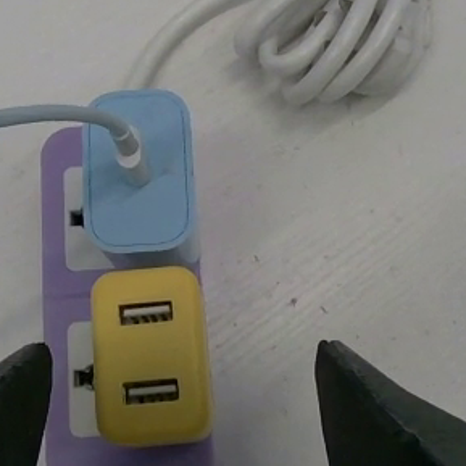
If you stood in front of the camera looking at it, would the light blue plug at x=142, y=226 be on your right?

yes

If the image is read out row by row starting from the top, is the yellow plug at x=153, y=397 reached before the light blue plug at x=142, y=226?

no

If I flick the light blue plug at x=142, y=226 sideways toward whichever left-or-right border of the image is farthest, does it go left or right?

right

